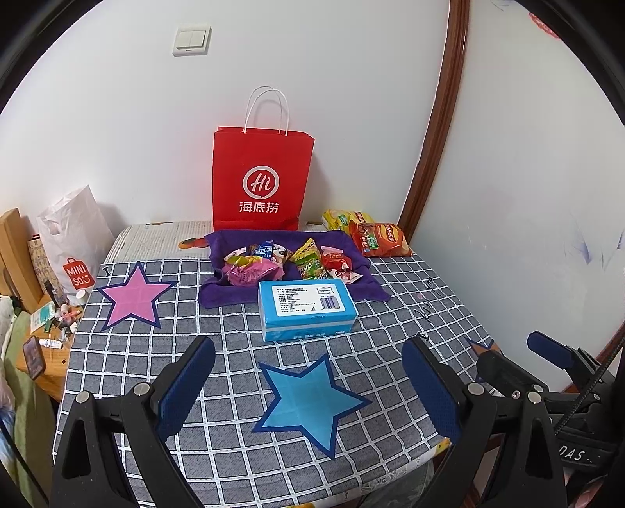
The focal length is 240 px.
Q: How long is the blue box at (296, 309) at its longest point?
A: 15.8 centimetres
